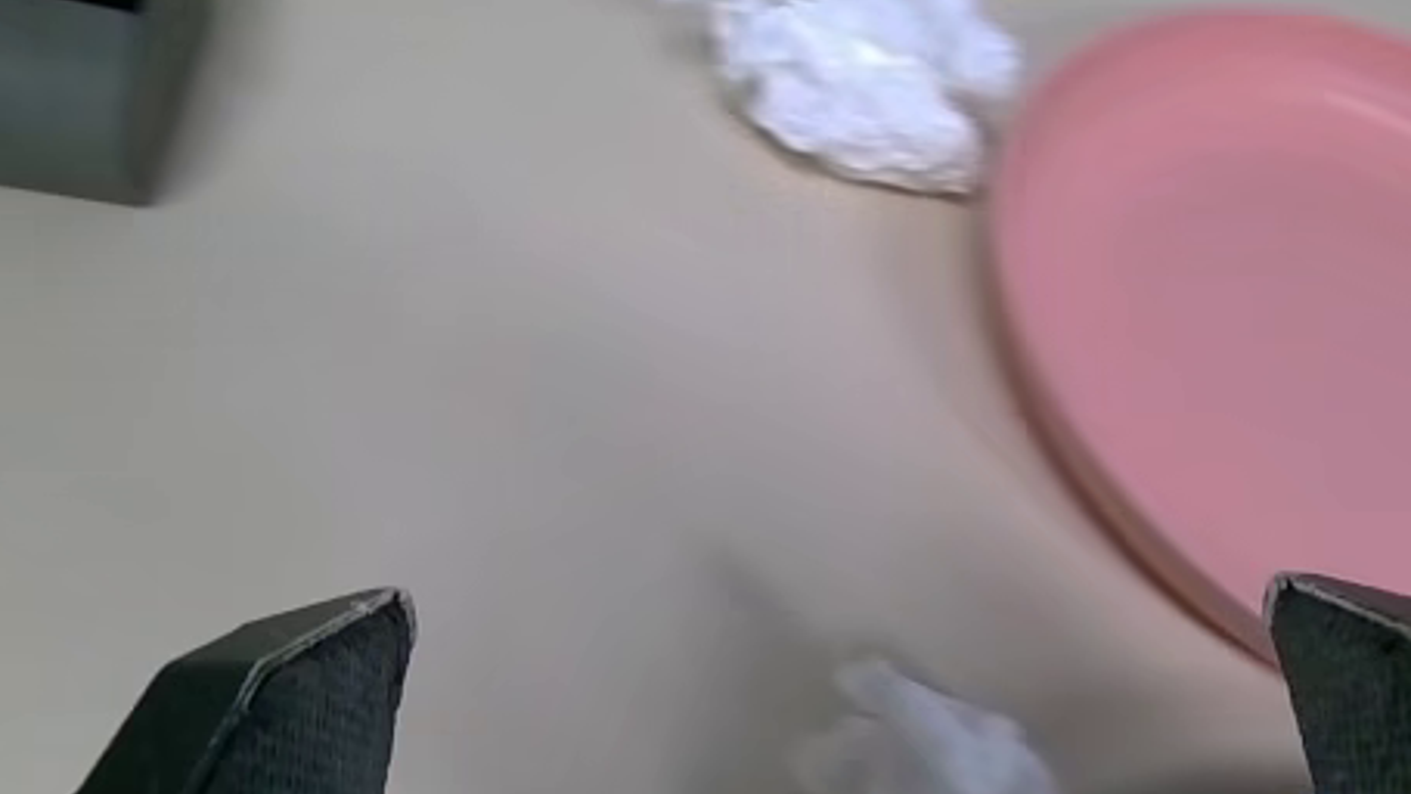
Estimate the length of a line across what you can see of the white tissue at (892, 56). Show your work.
Real size ~ 4.9 cm
Edges: (756, 122), (982, 13)
Size in the image = sqrt((982 - 756)**2 + (122 - 13)**2) = 251 px
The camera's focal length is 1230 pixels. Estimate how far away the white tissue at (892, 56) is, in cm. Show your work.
Depth = focal length * real size / size in the image = 1230 * 4.9 / 251 = 24.0 cm
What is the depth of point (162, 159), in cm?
22.2
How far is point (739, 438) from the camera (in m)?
0.222
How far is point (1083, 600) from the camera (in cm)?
21.9
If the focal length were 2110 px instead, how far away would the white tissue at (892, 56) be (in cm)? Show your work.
Depth = focal length * real size / size in the image = 2110 * 4.9 / 251 = 41.2 cm
